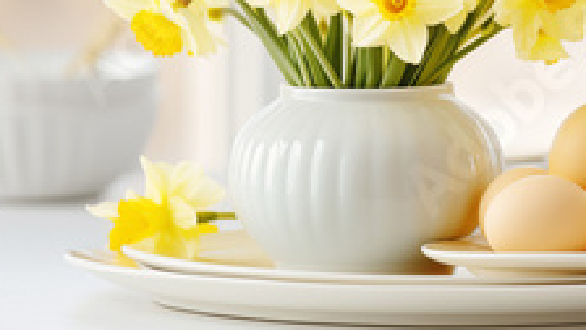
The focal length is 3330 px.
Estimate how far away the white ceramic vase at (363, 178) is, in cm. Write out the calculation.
Endpoints: (227, 168), (503, 168)
True size ≈ 13.2 cm
Size in pixels = 503 - 227 = 276 px
Distance = focal length · true size / size in pixels = 3330 · 13.2 / 276 = 159.3 cm
